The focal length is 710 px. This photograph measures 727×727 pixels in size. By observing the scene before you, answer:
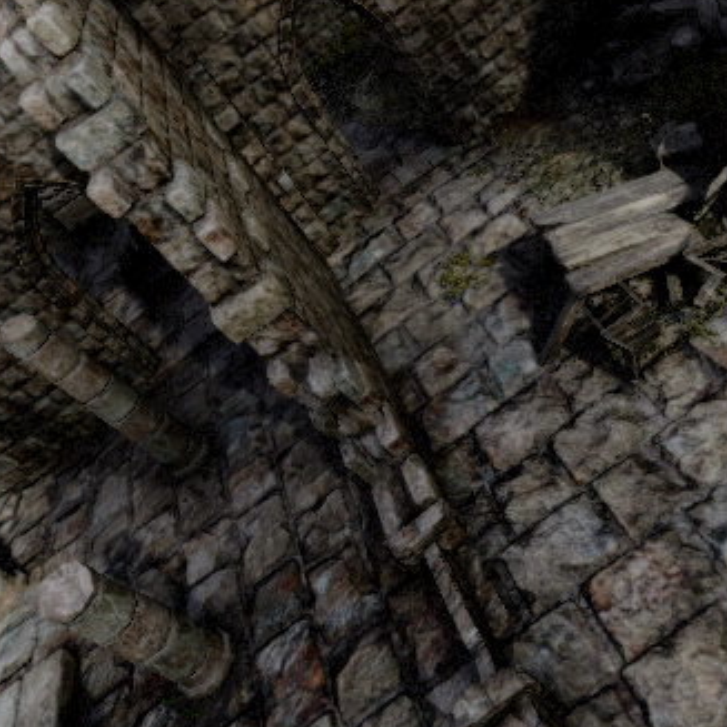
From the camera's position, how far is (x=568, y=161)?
10.9m

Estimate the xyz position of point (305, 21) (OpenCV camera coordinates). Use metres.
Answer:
(-1.64, -9.95, 19.77)

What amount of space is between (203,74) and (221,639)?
7.75 metres

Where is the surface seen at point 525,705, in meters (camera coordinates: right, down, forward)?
(1.35, 2.67, 6.03)

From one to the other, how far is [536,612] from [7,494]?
11076 mm

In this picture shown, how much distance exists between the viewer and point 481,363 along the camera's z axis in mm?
9555

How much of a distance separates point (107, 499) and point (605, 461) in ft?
27.5

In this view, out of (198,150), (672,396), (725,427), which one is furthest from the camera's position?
(198,150)

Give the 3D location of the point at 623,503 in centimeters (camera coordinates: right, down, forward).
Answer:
(268, 139, 721)

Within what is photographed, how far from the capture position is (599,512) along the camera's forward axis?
7.33 m

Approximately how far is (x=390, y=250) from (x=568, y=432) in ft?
17.3

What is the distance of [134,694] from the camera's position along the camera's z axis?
9.70 metres

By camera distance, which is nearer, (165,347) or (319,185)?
(319,185)

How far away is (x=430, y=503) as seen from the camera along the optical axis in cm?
780

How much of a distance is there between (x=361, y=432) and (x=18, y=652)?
253 inches

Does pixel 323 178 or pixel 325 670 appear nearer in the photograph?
pixel 325 670

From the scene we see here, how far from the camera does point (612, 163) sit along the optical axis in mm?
10222

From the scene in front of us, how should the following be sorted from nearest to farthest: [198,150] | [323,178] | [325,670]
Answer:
[325,670] → [198,150] → [323,178]

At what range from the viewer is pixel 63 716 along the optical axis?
987 cm

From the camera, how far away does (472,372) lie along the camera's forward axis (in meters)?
9.55

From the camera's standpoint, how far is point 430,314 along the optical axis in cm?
1070

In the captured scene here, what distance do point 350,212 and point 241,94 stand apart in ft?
9.51
